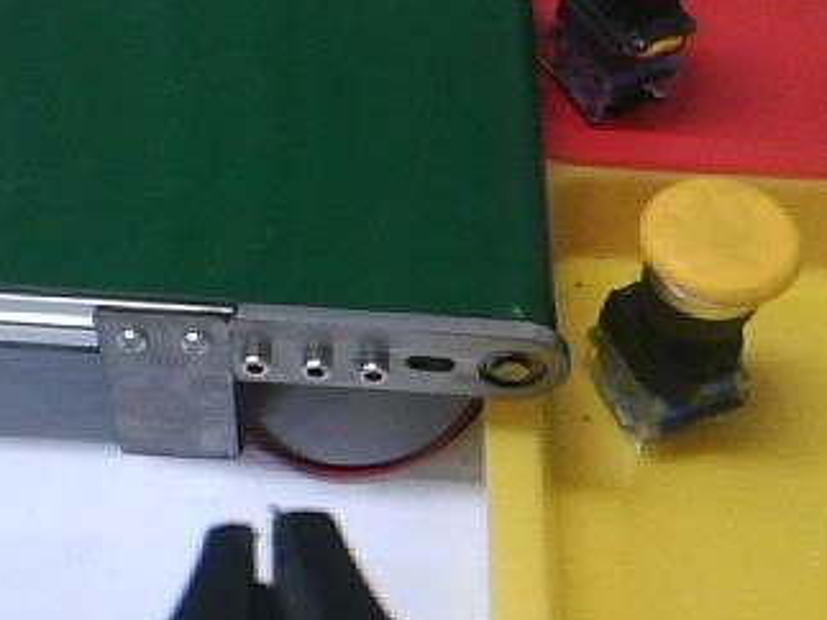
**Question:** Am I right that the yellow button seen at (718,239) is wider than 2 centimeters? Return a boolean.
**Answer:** True

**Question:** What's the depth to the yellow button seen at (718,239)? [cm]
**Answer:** Maybe 30.0 centimeters.

